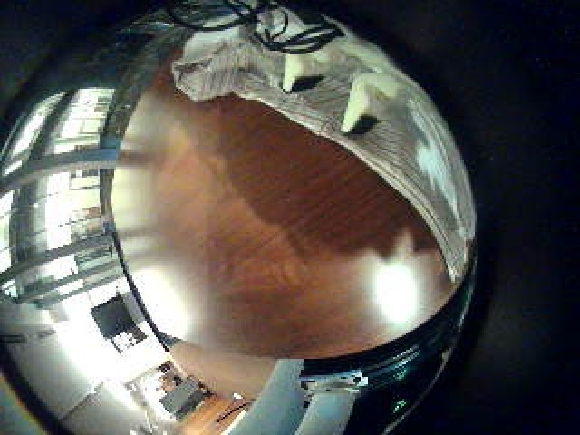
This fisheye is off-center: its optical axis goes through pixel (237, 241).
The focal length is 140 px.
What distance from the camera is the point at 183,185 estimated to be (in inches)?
5.86

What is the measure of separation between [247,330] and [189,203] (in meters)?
0.166

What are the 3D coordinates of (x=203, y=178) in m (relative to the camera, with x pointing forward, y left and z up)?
(0.129, 0.033, 0.064)

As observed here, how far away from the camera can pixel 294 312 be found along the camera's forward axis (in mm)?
106

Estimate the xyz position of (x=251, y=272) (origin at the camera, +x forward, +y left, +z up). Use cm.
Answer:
(12.3, -1.4, -2.9)

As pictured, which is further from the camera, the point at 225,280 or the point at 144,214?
the point at 144,214

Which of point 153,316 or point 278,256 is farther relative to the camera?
point 153,316

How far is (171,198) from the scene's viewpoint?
6.68 inches

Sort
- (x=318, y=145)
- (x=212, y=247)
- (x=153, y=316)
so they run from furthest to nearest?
1. (x=153, y=316)
2. (x=212, y=247)
3. (x=318, y=145)

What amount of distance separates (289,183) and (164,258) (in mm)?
222

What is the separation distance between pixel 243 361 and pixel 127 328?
5.109m

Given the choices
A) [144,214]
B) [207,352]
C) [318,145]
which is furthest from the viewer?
[207,352]

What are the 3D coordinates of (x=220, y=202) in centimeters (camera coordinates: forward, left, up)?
(12.5, 1.5, 3.7)

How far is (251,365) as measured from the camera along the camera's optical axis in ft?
1.634

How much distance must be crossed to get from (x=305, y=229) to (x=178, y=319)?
0.304 m

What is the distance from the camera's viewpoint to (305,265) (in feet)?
0.307

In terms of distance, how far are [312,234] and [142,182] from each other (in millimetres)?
293

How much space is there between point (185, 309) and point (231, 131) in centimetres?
26.6

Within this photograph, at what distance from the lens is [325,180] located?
0.073 metres

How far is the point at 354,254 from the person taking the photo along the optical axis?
72mm

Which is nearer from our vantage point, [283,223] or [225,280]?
[283,223]

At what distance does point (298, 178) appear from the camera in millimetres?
83

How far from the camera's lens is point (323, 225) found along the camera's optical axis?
0.266 ft
